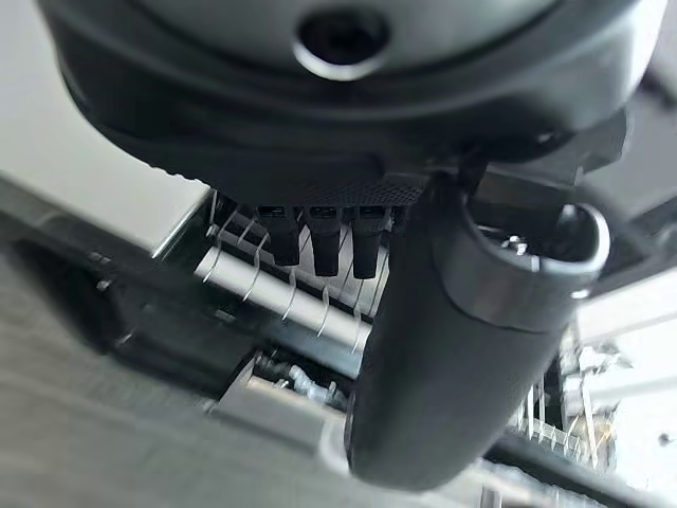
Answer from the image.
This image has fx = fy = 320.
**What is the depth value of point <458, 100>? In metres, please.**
0.044 m

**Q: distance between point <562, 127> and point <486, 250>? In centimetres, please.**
2.2 cm

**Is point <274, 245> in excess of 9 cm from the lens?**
Yes

